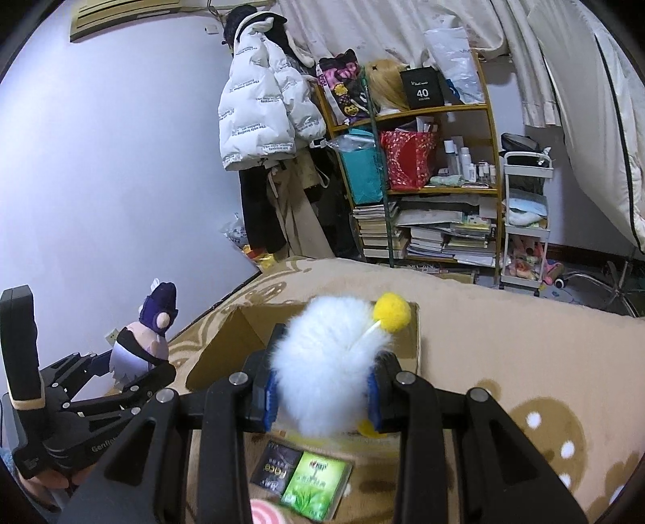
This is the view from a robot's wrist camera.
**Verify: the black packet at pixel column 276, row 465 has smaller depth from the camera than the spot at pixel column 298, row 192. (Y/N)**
Y.

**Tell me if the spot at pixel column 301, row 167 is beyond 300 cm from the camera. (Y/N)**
N.

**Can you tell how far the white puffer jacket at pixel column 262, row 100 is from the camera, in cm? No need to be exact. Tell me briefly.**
Approximately 77 cm.

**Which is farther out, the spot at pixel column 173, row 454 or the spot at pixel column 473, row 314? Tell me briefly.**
The spot at pixel column 473, row 314, by depth.

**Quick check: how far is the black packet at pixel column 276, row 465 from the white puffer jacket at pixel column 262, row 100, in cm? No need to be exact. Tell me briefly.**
About 104 cm, straight-line.

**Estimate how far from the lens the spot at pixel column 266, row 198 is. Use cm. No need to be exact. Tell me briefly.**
Maybe 112 cm.

